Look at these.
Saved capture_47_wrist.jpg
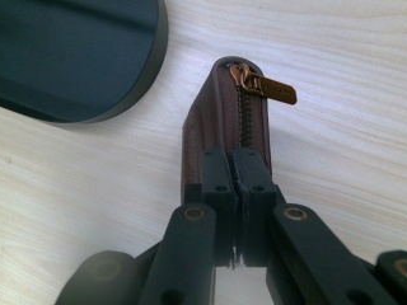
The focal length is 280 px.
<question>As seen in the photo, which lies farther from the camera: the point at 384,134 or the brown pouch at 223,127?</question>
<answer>The point at 384,134</answer>
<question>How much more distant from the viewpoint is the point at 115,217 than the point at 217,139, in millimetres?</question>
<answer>100 millimeters</answer>
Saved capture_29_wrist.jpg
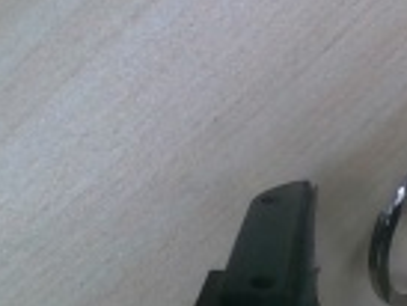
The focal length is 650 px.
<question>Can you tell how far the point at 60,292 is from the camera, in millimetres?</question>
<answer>120 millimeters</answer>
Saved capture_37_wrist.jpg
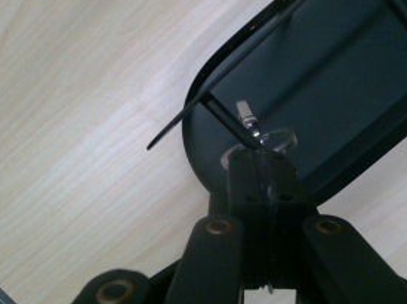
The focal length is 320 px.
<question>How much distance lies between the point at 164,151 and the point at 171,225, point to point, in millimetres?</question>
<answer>69 millimeters</answer>
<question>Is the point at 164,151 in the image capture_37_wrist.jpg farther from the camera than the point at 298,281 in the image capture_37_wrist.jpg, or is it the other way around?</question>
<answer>The point at 164,151 in the image capture_37_wrist.jpg</answer>
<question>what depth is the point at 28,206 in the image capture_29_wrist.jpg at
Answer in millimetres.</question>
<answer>121 millimeters</answer>
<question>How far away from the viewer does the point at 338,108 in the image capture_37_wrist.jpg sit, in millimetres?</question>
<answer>278 millimeters</answer>
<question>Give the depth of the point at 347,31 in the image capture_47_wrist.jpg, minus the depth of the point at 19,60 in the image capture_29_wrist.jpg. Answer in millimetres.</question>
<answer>85 millimeters</answer>
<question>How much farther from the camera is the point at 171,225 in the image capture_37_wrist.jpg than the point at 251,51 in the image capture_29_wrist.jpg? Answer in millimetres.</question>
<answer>181 millimeters</answer>
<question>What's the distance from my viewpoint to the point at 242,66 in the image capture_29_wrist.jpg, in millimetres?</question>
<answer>120 millimeters</answer>
